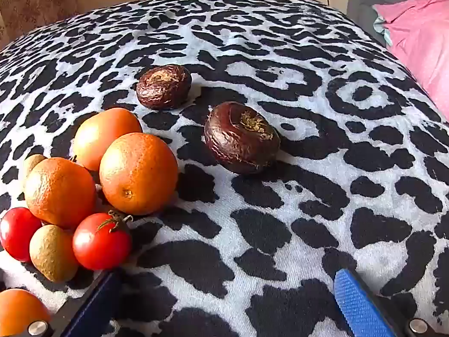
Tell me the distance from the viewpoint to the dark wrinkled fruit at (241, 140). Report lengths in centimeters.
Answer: ~12.7cm
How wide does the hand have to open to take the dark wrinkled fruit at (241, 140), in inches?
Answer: ~1.6in
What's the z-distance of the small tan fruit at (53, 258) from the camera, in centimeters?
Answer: ~9.8cm
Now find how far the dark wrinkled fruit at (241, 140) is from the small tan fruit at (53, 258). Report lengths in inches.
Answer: ~4.2in
